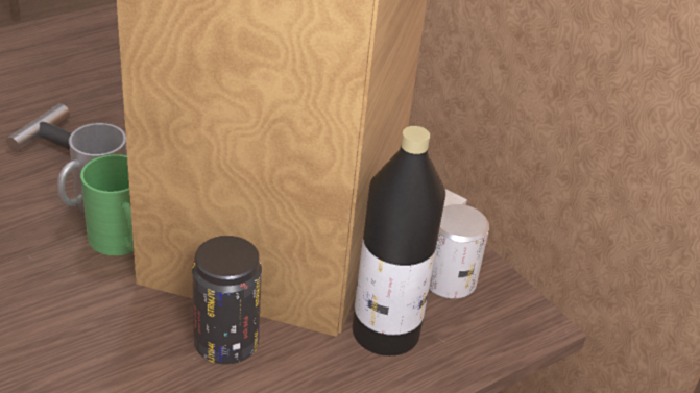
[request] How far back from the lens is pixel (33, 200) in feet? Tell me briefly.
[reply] Around 4.7 feet.
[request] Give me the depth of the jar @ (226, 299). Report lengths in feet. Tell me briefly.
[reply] Estimated at 3.7 feet.
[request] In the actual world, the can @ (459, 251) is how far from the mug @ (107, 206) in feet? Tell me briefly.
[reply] 1.5 feet
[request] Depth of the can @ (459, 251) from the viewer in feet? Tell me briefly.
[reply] It's roughly 4.2 feet from the lens.
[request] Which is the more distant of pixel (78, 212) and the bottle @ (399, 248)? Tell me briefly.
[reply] Looks like pixel (78, 212).
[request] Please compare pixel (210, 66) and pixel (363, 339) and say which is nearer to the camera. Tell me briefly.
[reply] pixel (210, 66)
